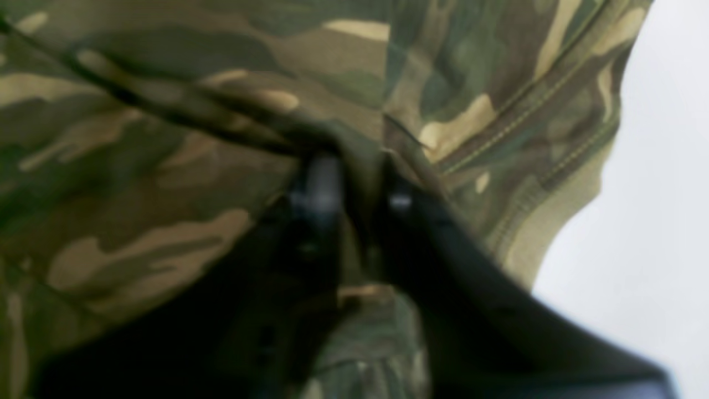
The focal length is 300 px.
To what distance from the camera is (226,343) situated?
49 millimetres

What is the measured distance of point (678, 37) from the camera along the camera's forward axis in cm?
12.9

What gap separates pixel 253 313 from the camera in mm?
56

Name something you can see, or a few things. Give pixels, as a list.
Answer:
- t-shirt [166, 166]
